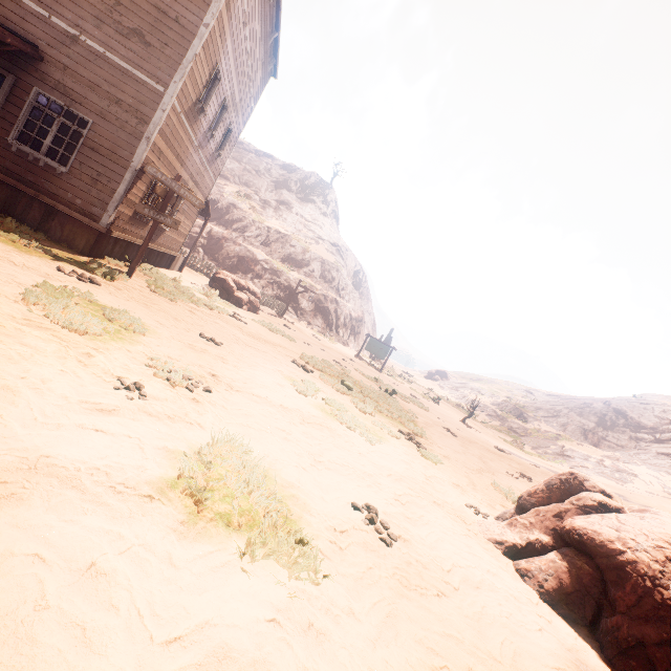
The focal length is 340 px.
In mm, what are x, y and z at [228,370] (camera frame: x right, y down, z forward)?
(-2131, 696, 6652)

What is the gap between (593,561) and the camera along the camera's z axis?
4.41m

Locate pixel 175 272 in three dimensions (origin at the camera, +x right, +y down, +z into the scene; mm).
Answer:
(-8347, -3312, 17516)

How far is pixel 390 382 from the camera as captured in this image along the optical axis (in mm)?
22219

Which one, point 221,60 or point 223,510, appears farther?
point 221,60

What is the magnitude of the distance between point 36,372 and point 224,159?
16.0 metres

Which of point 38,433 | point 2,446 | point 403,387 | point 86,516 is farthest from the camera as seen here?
point 403,387

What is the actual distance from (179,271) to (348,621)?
760 inches

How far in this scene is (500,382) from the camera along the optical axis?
58938 mm

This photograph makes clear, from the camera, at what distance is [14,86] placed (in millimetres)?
8352

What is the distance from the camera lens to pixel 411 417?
1220cm

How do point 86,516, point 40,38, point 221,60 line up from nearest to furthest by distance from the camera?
1. point 86,516
2. point 40,38
3. point 221,60

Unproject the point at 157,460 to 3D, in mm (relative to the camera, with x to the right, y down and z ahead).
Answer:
(-1583, 1116, 2988)

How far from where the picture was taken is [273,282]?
2723 centimetres

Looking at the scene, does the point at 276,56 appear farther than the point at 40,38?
Yes

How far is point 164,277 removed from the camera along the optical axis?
12.6 m

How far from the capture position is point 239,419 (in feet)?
15.4

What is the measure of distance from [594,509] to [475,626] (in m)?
3.36

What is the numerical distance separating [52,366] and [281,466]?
2700 mm

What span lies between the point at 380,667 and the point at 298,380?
6990mm

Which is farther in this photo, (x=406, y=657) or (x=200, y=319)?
(x=200, y=319)

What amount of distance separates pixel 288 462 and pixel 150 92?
10312 mm

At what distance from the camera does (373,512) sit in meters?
4.10
